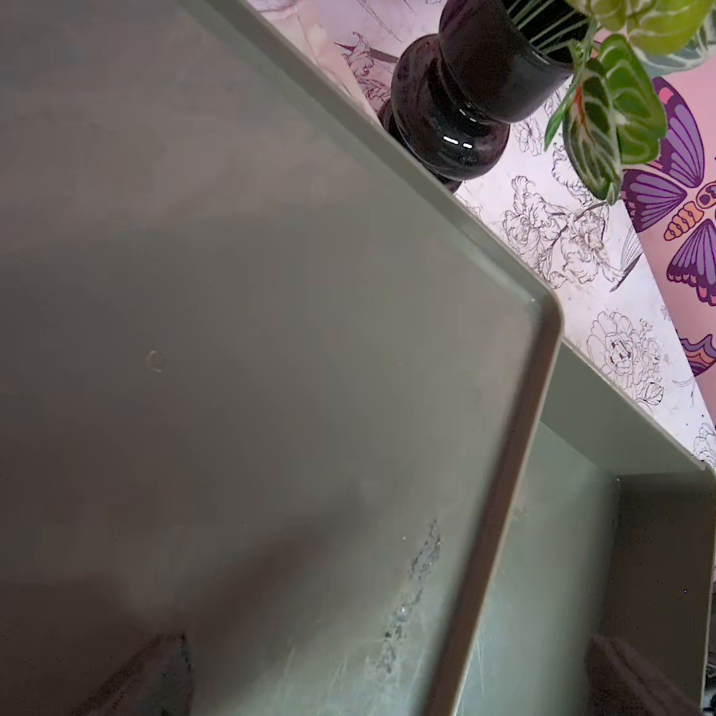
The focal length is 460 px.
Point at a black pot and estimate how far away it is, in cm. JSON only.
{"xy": [470, 81], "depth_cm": 30.4}
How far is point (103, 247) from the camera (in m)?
0.113
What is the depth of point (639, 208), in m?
0.663
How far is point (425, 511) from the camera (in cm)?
14.3
